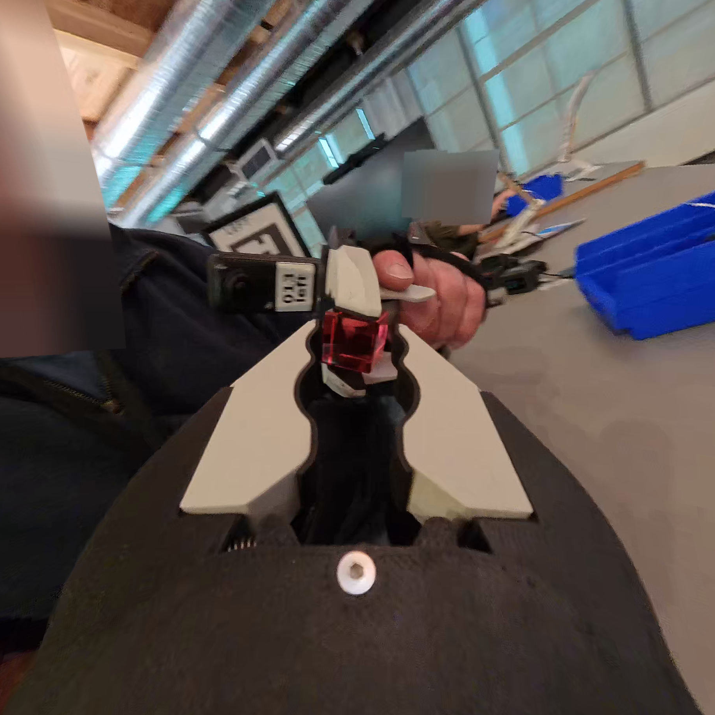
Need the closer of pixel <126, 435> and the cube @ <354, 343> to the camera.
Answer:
cube @ <354, 343>
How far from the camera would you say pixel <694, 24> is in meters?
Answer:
3.277
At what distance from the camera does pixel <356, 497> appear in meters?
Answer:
0.395
